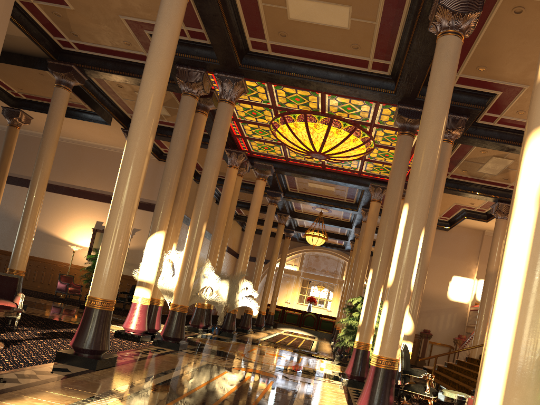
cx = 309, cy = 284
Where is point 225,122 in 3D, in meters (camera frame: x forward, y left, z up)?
(9.82, 1.78, 3.46)

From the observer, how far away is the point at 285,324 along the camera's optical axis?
93.2 ft

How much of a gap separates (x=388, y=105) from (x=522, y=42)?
11.0 ft

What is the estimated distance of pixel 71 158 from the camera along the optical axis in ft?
61.1

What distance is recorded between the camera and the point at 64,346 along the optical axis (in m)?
7.25

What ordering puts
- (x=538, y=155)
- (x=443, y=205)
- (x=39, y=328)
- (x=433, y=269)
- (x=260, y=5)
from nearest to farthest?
(x=538, y=155), (x=260, y=5), (x=39, y=328), (x=443, y=205), (x=433, y=269)

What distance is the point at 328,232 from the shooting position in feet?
88.6

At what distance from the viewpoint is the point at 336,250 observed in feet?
103

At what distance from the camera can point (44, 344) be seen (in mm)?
7129

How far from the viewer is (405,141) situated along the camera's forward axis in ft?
31.5

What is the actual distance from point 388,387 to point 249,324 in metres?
13.1

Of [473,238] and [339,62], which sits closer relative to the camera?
[339,62]

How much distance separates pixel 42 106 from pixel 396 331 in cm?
1458

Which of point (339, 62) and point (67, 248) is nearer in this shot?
point (339, 62)

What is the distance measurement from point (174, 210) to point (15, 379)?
20.9 feet

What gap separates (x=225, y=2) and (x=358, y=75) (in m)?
2.89

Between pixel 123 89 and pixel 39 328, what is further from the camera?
pixel 123 89

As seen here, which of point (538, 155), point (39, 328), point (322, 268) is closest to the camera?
point (538, 155)

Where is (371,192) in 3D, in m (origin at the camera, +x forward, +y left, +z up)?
(15.31, -2.14, 3.07)

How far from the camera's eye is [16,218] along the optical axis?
60.8 ft

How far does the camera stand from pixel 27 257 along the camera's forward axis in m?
10.8

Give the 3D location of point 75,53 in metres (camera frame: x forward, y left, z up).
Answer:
(10.77, 5.50, 5.42)

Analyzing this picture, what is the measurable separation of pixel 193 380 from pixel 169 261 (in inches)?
165
